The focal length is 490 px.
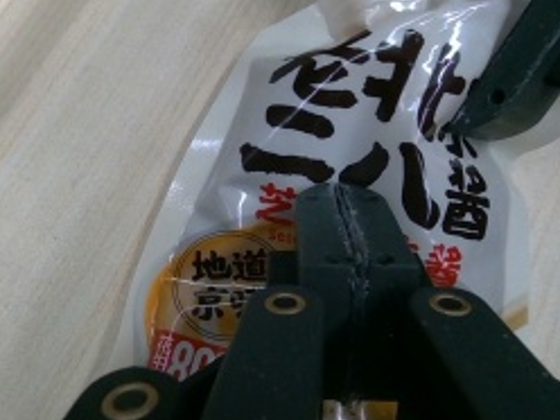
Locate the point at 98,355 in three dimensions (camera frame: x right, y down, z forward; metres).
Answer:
(-0.039, 0.032, 0.108)

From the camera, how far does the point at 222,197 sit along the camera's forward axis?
3.71 inches

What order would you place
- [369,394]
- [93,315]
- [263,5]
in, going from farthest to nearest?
[263,5]
[93,315]
[369,394]

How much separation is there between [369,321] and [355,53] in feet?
0.159

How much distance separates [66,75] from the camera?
0.124 metres

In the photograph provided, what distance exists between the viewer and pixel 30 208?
115 mm

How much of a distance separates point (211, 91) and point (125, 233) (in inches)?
1.67

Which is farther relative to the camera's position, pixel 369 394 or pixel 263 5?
pixel 263 5

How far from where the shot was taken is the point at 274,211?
9.2cm

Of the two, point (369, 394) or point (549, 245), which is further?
point (549, 245)

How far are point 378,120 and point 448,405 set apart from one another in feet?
0.167

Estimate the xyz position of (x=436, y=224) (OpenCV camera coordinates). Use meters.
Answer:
(0.029, 0.003, 0.089)

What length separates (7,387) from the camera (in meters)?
0.105

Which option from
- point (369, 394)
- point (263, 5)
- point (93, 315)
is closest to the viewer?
point (369, 394)

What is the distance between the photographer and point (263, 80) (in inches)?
3.72

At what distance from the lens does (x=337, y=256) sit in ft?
0.235

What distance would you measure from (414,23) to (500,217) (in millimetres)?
40

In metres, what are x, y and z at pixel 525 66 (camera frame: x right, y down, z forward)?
(0.042, -0.024, 0.081)

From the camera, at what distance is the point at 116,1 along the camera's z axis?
131 millimetres

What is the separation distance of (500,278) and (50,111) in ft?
0.359

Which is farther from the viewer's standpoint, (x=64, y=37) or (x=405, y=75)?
(x=64, y=37)

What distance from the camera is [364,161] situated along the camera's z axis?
0.296 ft
